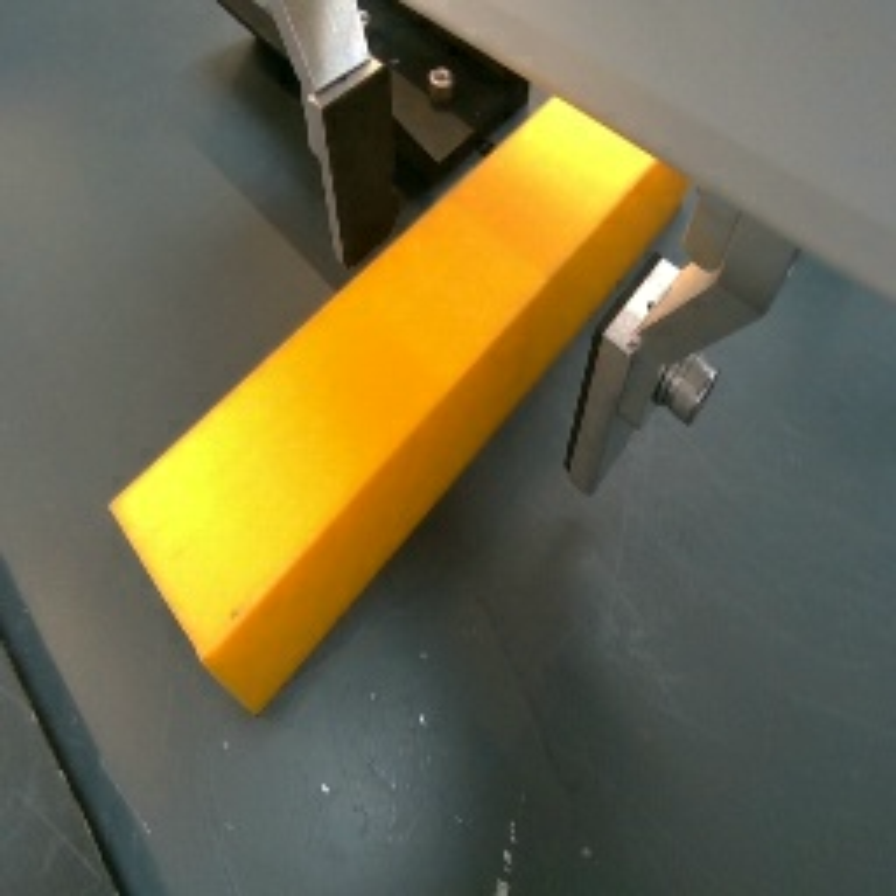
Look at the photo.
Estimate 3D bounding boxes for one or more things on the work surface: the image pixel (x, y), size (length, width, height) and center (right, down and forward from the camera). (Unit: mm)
yellow rectangular block: [274, 512], [178, 40, 37], [3, -23, 159] mm

